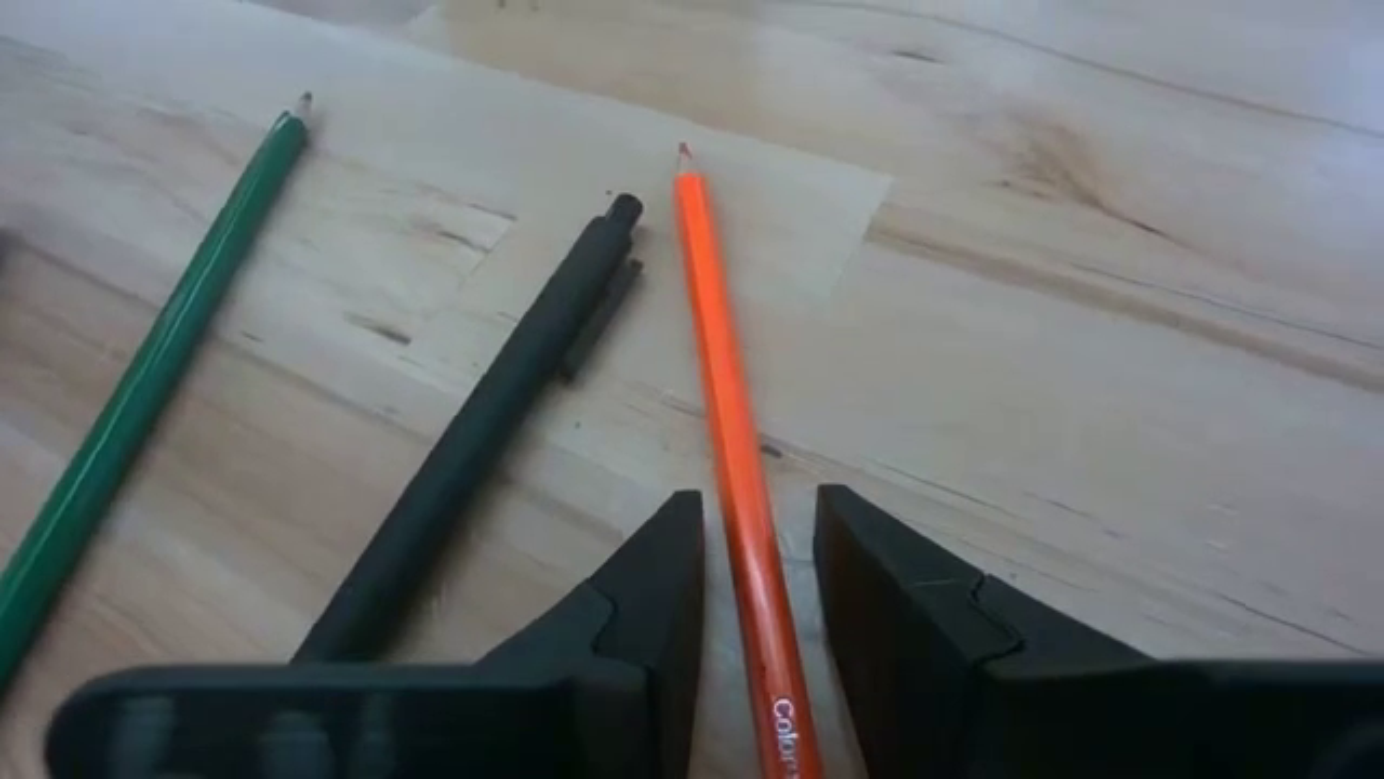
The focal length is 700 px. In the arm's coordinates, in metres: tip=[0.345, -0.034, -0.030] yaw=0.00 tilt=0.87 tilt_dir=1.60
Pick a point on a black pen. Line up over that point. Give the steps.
Black pen: at (487, 412)
Going straight down, the gripper lands at: (761, 515)
Error right in the picture ~ -0.046 m
Error up in the picture ~ 0.019 m
Picture right, in the arm's axes = (cos(yaw), sin(yaw)) = (cos(0.00), sin(0.00)) = (1.000, 0.000)
Picture up, in the arm's axes = (-sin(yaw), cos(yaw)) = (0.000, 1.000)
Move = error right * picture right + error up * picture up = -0.046 * (1.000, 0.000) + 0.019 * (0.000, 1.000) = (-0.046, 0.019) m
Target = tip + move = (0.345, -0.034) + (-0.046, 0.019) = (0.299, -0.015) m
Distance to move = sqrt((-0.046)**2 + 0.019**2) = 0.050 m
Lined up to begin with (within 0.02 m)? 0.050 >= 0.02, so no
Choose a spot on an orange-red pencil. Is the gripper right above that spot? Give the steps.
Orange-red pencil: at (714, 325)
Going straight down, the gripper lands at: (761, 515)
Error right in the picture ~ -0.007 m
Error up in the picture ~ 0.037 m
Picture right, in the arm's axes = (cos(yaw), sin(yaw)) = (cos(0.00), sin(0.00)) = (1.000, 0.000)
Picture up, in the arm's axes = (-sin(yaw), cos(yaw)) = (0.000, 1.000)
Move = error right * picture right + error up * picture up = -0.007 * (1.000, 0.000) + 0.037 * (0.000, 1.000) = (-0.007, 0.037) m
Target = tip + move = (0.345, -0.034) + (-0.007, 0.037) = (0.338, 0.003) m
Distance to move = sqrt((-0.007)**2 + 0.037**2) = 0.038 m
Lined up (within 0.02 m)? 0.038 >= 0.02, so no
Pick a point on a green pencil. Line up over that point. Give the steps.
Green pencil: at (152, 368)
Going straight down, the gripper lands at: (761, 515)
Error right in the picture ~ -0.116 m
Error up in the picture ~ 0.032 m
Picture right, in the arm's axes = (cos(yaw), sin(yaw)) = (cos(0.00), sin(0.00)) = (1.000, 0.000)
Picture up, in the arm's axes = (-sin(yaw), cos(yaw)) = (0.000, 1.000)
Move = error right * picture right + error up * picture up = -0.116 * (1.000, 0.000) + 0.032 * (0.000, 1.000) = (-0.116, 0.032) m
Target = tip + move = (0.345, -0.034) + (-0.116, 0.032) = (0.229, -0.002) m
Distance to move = sqrt((-0.116)**2 + 0.032**2) = 0.120 m
Lined up to begin with (within 0.02 m)? 0.120 >= 0.02, so no
